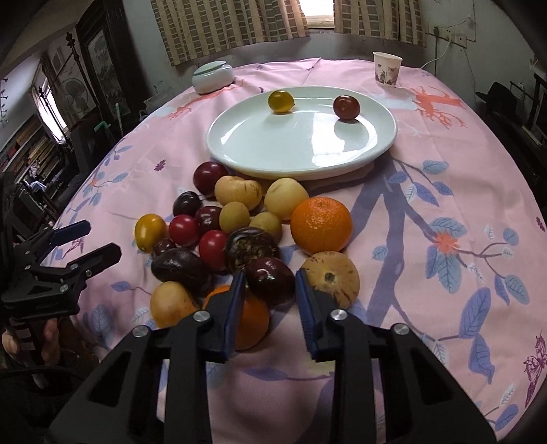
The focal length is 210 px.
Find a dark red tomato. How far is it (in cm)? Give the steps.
Position in the image: (211, 245)
Edge pixels: (212, 268), (213, 230)
Apparent size = sqrt((213 - 212)**2 + (268 - 230)**2) = 38 px
Real size ~ 3.1 cm
Depth = focal length * real size / apparent size = 210 * 3.1 / 38 = 17.1 cm
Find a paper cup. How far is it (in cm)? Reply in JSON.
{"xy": [386, 64], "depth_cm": 31.6}
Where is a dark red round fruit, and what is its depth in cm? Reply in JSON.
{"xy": [208, 173], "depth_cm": 20.8}
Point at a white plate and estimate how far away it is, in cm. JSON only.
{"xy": [304, 144], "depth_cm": 25.2}
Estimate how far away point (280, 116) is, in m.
0.310
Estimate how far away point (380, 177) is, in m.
0.203
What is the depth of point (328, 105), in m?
0.303
